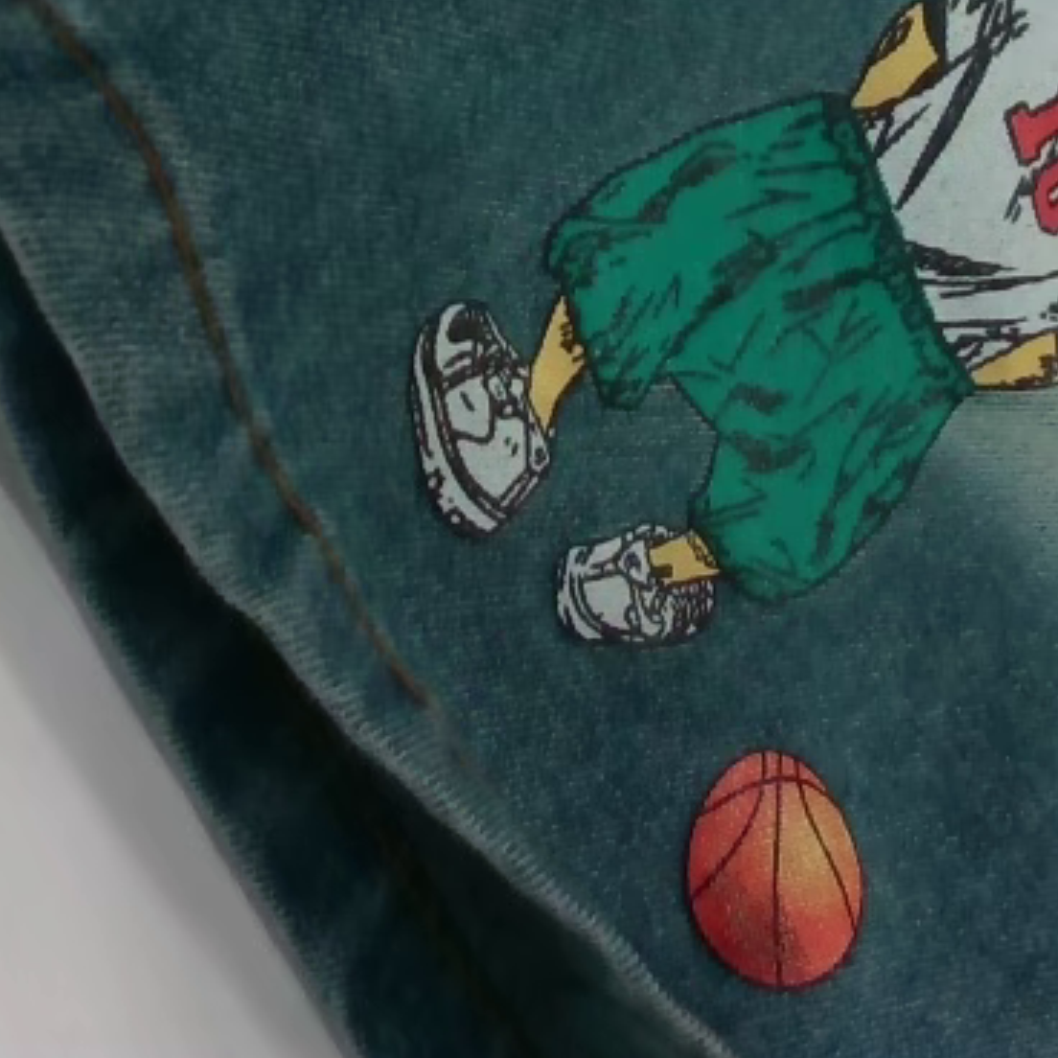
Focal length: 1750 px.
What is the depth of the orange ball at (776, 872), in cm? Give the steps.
Physical span ~ 2.7 cm
Opposite edges: (776, 751), (776, 990)
Apparent span = 990 - 751 = 239 px
Depth = focal length * physical span / apparent span = 1750 * 2.7 / 239 = 19.8 cm
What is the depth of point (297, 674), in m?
0.17
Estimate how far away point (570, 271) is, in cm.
20.5
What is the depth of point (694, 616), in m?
0.21
